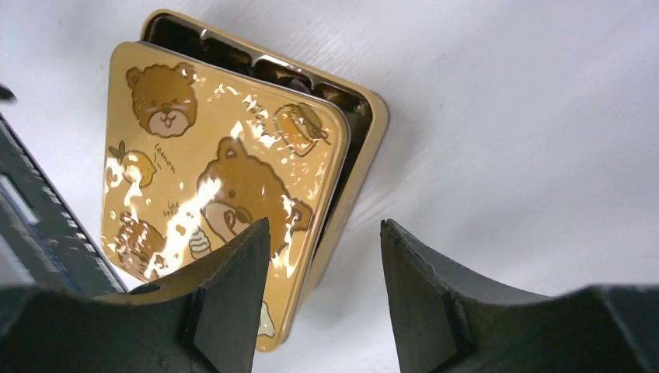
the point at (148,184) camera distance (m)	0.252
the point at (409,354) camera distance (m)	0.098
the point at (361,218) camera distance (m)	0.269
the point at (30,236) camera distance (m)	0.399
